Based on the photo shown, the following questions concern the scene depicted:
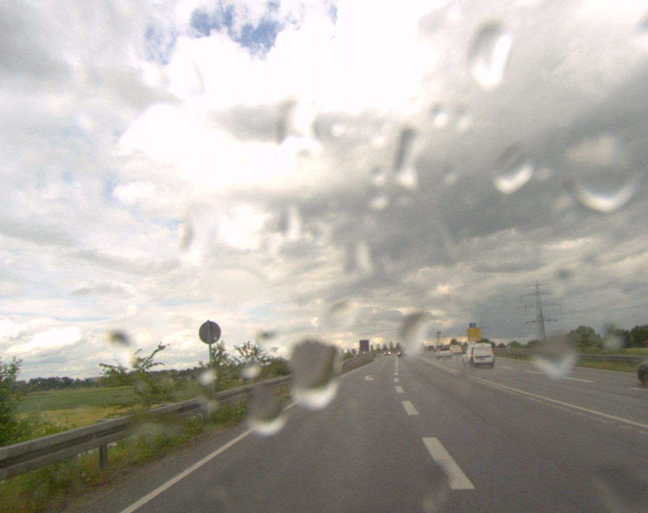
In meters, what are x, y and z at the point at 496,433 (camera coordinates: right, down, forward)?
(3.28, 3.29, 8.02)

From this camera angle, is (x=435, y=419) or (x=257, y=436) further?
(x=435, y=419)

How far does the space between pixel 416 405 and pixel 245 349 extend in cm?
3271

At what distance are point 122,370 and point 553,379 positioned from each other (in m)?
20.7

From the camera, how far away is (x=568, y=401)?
12133mm

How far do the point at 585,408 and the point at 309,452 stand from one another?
25.5 feet

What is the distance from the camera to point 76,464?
17.2ft

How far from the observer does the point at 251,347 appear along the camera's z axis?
4376cm

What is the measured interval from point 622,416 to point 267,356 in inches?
1441

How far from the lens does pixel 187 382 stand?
24.2 metres

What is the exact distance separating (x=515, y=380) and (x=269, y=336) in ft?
93.5

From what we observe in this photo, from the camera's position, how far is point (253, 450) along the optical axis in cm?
753

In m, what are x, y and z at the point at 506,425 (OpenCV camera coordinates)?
(3.78, 3.43, 8.79)

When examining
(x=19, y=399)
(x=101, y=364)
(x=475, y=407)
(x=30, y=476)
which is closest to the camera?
(x=30, y=476)

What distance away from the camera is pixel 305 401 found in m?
15.3

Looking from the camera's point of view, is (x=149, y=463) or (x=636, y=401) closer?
(x=149, y=463)

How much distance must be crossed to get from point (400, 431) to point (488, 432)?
5.73 ft

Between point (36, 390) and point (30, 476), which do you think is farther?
point (36, 390)

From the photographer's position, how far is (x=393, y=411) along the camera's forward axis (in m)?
11.7

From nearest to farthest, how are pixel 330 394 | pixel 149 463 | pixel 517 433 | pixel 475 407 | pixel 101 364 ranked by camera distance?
pixel 149 463 → pixel 517 433 → pixel 475 407 → pixel 330 394 → pixel 101 364

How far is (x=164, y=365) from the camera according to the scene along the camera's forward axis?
951 inches

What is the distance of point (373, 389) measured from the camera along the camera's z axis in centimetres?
1831

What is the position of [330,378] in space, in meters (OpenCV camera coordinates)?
(0.42, 7.49, 27.78)
